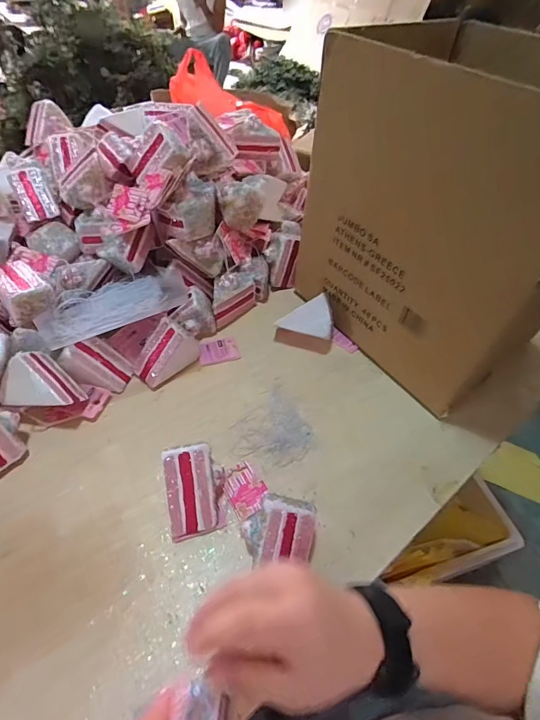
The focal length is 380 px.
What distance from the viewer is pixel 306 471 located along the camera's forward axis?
459mm

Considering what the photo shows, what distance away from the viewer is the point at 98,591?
1.209ft

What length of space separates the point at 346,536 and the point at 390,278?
1.026 ft

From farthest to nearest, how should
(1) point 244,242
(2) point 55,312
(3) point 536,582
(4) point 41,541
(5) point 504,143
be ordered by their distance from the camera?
1. (3) point 536,582
2. (1) point 244,242
3. (2) point 55,312
4. (4) point 41,541
5. (5) point 504,143

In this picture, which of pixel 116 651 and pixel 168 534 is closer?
pixel 116 651

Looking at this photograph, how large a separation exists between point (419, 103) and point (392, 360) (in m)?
0.31

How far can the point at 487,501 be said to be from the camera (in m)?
0.99

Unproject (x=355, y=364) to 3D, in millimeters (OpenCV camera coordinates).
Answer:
(130, 6, 577)

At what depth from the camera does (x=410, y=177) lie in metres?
0.45

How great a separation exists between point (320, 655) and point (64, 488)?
0.34m

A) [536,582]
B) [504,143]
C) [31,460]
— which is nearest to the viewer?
[504,143]

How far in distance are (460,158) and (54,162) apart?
61.4cm

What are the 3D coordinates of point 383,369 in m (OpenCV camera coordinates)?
(0.173, 0.015, 0.575)

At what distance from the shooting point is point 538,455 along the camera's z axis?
1475 mm

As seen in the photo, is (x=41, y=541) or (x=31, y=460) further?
(x=31, y=460)

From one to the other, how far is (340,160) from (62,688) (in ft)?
2.11

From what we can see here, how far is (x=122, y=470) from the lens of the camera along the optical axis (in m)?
0.44

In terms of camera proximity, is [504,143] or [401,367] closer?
[504,143]

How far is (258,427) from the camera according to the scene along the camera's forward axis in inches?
19.59

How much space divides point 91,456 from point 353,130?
521 mm

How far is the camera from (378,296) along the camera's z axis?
20.36 inches

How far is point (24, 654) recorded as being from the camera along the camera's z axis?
338mm

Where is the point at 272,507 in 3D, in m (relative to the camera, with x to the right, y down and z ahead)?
(0.002, 0.143, 0.367)
